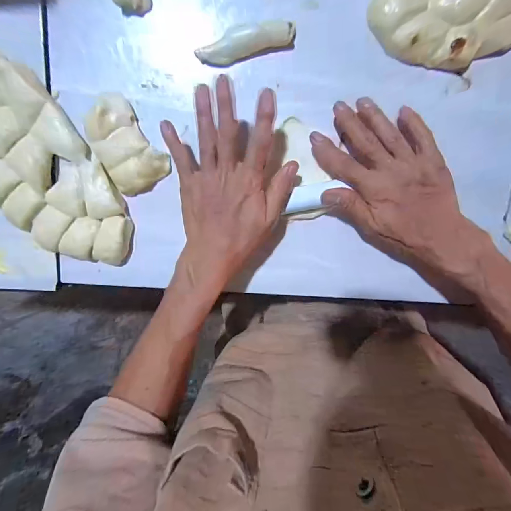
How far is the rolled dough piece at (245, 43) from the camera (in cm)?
30.3
